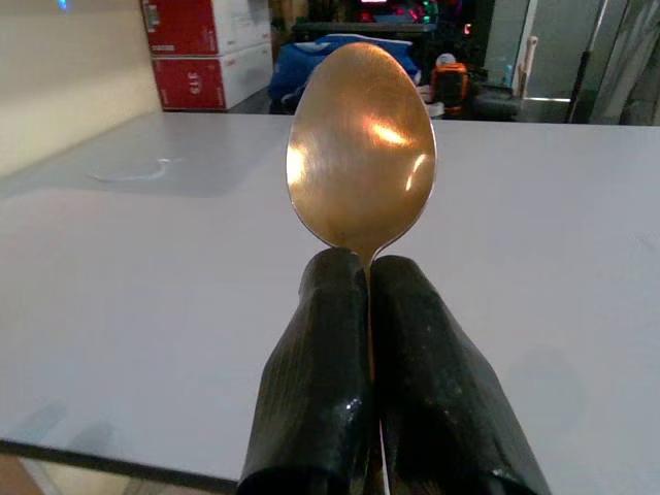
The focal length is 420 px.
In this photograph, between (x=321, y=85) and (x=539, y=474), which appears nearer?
(x=539, y=474)

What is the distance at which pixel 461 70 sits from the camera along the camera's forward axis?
816mm

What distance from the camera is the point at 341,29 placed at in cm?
112.3

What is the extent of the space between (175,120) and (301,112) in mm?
766

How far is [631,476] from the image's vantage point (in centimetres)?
18.6

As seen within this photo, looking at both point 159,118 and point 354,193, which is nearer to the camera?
point 354,193

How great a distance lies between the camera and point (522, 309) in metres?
0.287

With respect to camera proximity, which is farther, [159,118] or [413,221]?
[159,118]

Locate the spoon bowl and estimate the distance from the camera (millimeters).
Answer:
[361, 143], 116 millimeters

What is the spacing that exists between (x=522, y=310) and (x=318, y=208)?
0.223 m

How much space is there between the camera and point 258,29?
97.5 cm

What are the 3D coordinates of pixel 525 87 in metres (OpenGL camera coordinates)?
(0.541, 0.429, -1.145)

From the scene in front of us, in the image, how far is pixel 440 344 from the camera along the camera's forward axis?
2.49 inches

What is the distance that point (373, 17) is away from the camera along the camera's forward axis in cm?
126.0

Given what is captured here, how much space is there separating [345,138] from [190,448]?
17.3 centimetres

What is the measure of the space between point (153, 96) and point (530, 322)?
85.6 cm

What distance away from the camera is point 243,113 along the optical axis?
0.855 m

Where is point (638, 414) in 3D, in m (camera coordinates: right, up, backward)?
(0.159, -0.088, -0.214)
